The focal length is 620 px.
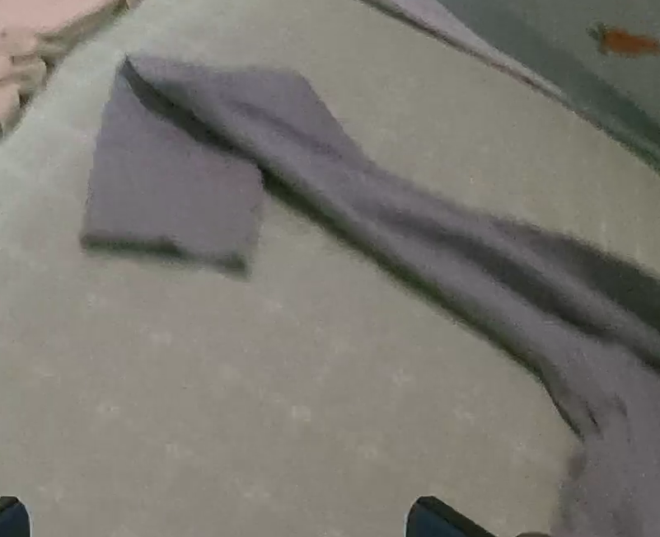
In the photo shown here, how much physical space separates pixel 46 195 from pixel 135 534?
0.195 metres

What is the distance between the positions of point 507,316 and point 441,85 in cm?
24.4

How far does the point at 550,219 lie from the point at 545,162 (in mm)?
73

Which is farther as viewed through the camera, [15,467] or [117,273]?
[117,273]

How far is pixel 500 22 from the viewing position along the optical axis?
54.7 centimetres

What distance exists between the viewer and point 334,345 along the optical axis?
12.21 inches

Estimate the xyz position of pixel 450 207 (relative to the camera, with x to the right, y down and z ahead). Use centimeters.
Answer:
(7.8, -4.0, 38.8)

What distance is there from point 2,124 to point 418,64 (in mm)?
352

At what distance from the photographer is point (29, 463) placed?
0.224 meters

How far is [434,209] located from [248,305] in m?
0.142

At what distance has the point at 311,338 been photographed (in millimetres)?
308

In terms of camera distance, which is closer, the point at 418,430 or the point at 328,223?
the point at 418,430

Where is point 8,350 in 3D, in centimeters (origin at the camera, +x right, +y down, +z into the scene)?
(-14.8, 3.7, 25.1)

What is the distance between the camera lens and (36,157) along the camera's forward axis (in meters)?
0.328

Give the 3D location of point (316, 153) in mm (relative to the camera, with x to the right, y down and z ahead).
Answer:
(-7, -74, 387)

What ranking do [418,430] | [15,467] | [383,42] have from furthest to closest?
1. [383,42]
2. [418,430]
3. [15,467]

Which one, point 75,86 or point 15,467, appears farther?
point 75,86

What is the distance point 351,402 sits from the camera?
0.292 metres

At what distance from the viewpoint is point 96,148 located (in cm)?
34.4

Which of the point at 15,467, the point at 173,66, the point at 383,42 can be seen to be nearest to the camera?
the point at 15,467

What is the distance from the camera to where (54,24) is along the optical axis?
0.377m

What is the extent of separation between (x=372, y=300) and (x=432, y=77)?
0.267 meters

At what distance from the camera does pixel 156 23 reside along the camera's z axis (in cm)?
44.9
